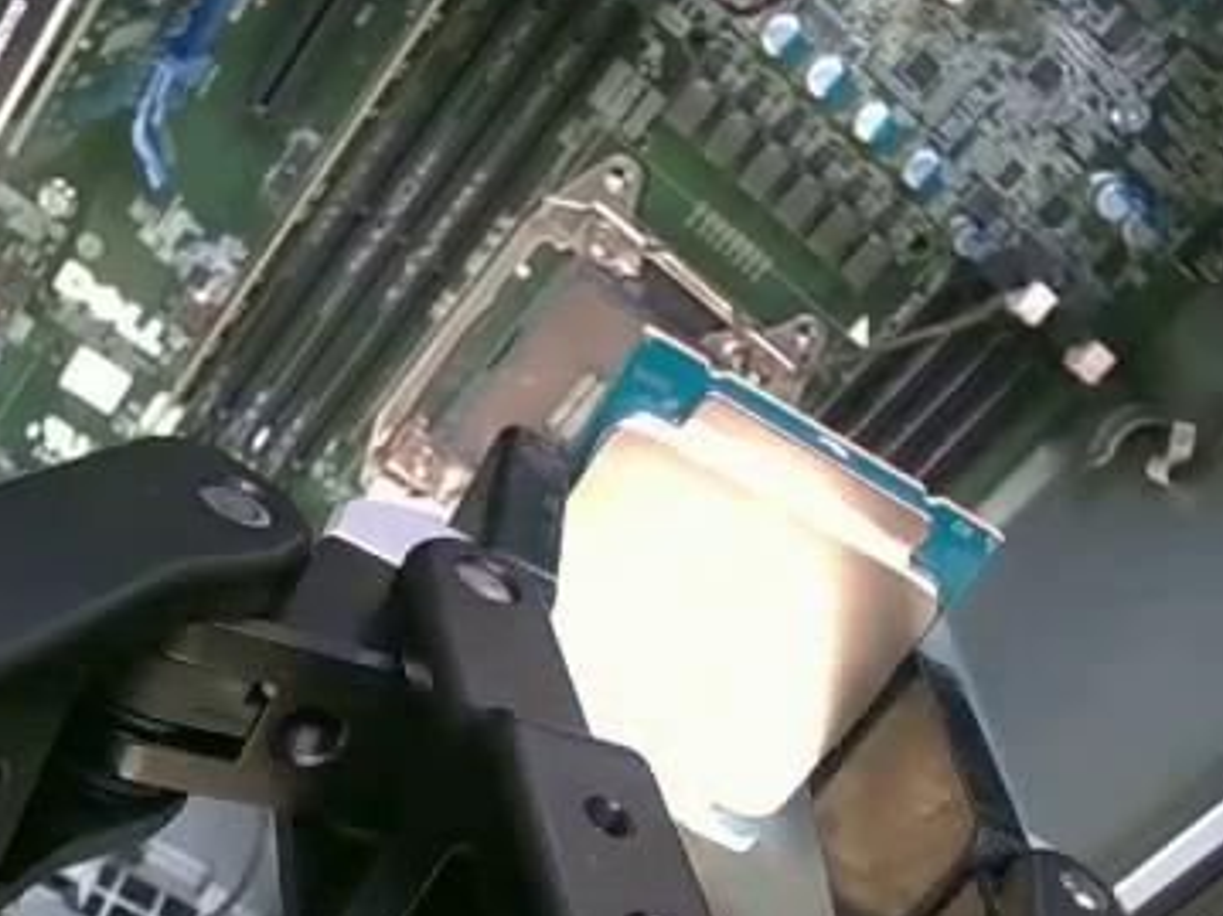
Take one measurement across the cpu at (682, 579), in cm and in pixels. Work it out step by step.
True span ~ 4.1 cm
Opposite edges: (569, 508), (878, 701)
Apparent span = sqrt((878 - 569)**2 + (701 - 508)**2) = 364 px
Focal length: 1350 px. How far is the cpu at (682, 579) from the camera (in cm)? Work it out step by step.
Depth = focal length * true span / apparent span = 1350 * 4.1 / 364 = 15.2 cm
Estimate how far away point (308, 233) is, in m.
0.299
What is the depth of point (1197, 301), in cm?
30.9
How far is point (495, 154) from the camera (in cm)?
29.2
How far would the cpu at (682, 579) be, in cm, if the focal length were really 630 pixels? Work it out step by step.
Depth = focal length * true span / apparent span = 630 * 4.1 / 364 = 7.1 cm
